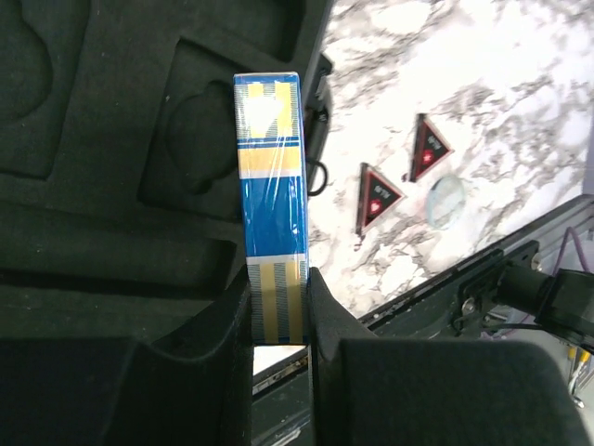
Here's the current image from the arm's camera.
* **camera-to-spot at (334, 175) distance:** 33.2 cm
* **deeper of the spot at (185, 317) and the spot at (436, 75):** the spot at (436, 75)
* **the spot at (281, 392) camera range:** 36.5 cm
